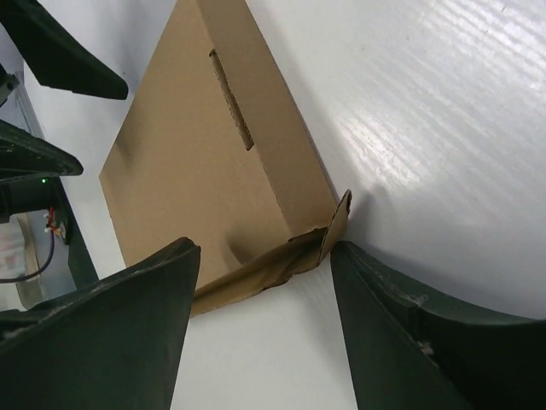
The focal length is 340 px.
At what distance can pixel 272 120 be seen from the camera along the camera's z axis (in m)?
0.15

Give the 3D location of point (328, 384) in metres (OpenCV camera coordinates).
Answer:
(0.031, 0.096, 0.175)

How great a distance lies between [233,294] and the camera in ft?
0.59

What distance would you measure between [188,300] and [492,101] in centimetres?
12.5

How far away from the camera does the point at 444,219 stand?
4.72 inches

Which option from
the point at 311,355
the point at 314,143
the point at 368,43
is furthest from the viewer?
the point at 311,355

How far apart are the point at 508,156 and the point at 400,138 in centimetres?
3.6

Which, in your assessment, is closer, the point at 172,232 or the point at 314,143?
the point at 314,143

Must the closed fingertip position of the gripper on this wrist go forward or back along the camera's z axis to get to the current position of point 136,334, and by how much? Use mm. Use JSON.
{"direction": "back", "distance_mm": 69}

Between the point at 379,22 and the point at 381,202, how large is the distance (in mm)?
69

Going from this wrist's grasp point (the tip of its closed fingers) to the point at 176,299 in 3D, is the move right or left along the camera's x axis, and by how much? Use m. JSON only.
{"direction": "left", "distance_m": 0.029}

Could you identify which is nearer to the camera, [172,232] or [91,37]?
[172,232]

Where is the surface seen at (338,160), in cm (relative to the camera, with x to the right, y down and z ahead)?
(3.0, -1.9, 14.9)

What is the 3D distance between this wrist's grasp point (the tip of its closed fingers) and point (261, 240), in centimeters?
0.7

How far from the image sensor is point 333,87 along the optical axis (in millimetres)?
145

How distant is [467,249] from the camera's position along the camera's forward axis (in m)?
0.12

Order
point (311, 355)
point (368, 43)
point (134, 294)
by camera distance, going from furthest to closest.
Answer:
point (311, 355), point (368, 43), point (134, 294)

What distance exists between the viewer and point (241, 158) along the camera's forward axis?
144mm

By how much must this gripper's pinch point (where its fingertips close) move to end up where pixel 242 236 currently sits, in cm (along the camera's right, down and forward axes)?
(-1.0, -0.3, 0.3)

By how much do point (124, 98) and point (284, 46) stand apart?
16.8cm

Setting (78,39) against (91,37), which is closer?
(91,37)

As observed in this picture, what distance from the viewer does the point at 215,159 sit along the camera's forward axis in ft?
0.52

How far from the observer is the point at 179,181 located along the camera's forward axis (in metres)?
0.19

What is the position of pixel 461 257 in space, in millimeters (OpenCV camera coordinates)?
(67, 19, 118)

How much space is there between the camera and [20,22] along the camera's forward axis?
0.23m

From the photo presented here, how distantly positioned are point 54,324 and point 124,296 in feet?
0.10

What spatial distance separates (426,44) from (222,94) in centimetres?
8.2
